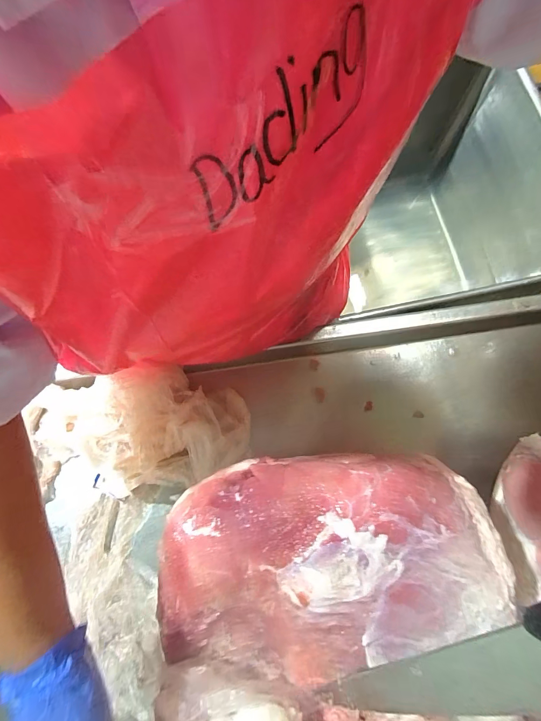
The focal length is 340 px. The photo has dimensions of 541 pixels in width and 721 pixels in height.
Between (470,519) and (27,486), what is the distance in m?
0.352

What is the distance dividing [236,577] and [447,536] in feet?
0.570

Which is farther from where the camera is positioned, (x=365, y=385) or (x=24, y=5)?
(x=365, y=385)

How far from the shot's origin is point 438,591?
25.9cm

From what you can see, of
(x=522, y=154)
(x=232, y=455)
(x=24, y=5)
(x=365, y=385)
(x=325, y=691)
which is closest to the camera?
(x=24, y=5)

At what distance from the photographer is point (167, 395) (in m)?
0.442

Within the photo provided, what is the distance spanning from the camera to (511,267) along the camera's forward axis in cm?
99.7

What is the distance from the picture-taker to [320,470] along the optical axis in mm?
318

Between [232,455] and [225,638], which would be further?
[232,455]

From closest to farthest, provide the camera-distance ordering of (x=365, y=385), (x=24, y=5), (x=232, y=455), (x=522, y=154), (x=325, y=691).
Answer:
(x=24, y=5)
(x=325, y=691)
(x=232, y=455)
(x=365, y=385)
(x=522, y=154)

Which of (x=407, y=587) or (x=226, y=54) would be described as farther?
(x=407, y=587)

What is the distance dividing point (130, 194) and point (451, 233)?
1.418 meters

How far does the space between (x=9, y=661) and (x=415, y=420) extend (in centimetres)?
48.1

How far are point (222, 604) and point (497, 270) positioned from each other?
3.878 feet

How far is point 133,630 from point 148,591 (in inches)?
1.80

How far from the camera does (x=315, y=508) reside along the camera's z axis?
0.291 metres

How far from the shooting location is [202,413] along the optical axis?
448 millimetres

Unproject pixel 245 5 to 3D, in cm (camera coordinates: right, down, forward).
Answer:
(-0.7, -10.6, 10.1)

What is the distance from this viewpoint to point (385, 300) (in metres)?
1.115

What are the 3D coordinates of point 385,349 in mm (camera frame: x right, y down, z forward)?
(174, -17, 515)

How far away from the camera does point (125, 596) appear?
442 mm

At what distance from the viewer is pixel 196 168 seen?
12.7 centimetres

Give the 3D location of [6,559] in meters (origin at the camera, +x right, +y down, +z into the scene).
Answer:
(-0.174, 0.131, 0.223)
